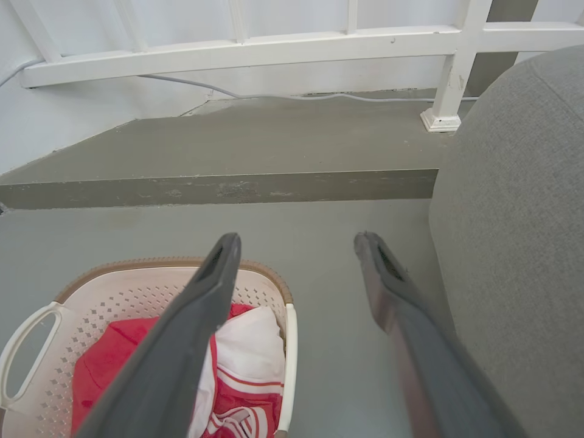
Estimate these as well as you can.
In the real scene, pixel [5, 320] and pixel [252, 213] are separated by 460 millimetres, point to point.
In the real scene, pixel [477, 263] and pixel [570, 75] are separated by 167 millimetres, point to point.
The camera is separated from pixel [477, 263] by 271 millimetres.
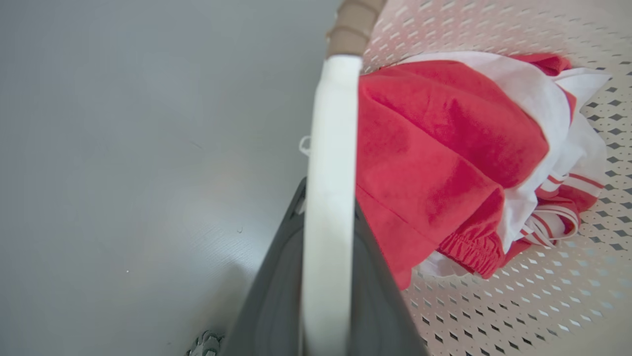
In the real scene, pixel [117, 226] and pixel [529, 168] are separated by 359 millimetres, point to point.
In the real scene, pixel [223, 196] and pixel [131, 184] are separated by 93 millimetres, point to point.
The camera is separated from pixel [142, 103] by 228 millimetres.
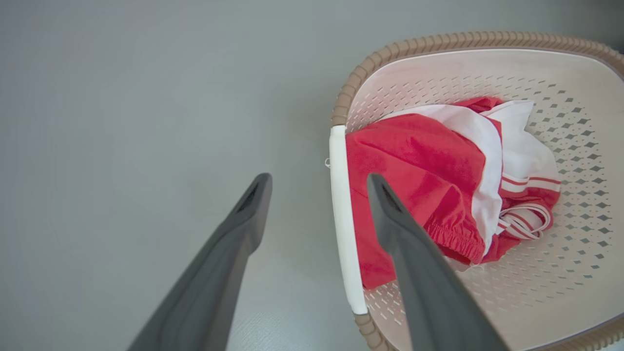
In the real scene, pixel [162, 175] and pixel [238, 69] are separated by 159 millimetres, point to point.
In the real scene, pixel [531, 296] and pixel [166, 216] are separated by 385 millimetres, point to point.
The camera is separated from pixel [531, 296] by 207 millimetres.
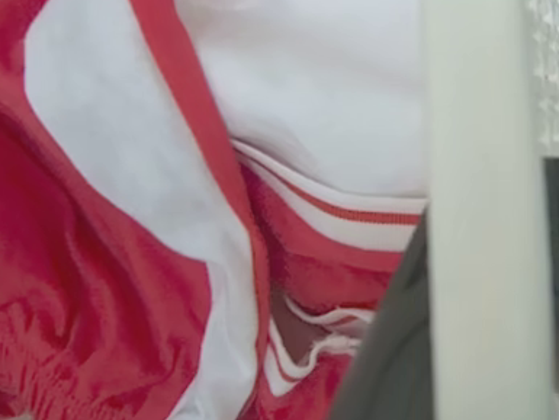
In the real scene, pixel [315, 214] and pixel [266, 16] are separated by 56 millimetres, point to point.
In the real scene, pixel [83, 87] and pixel [3, 294] are separated by 59 millimetres, point to point.
The camera is separated from pixel [83, 87] by 205 millimetres.
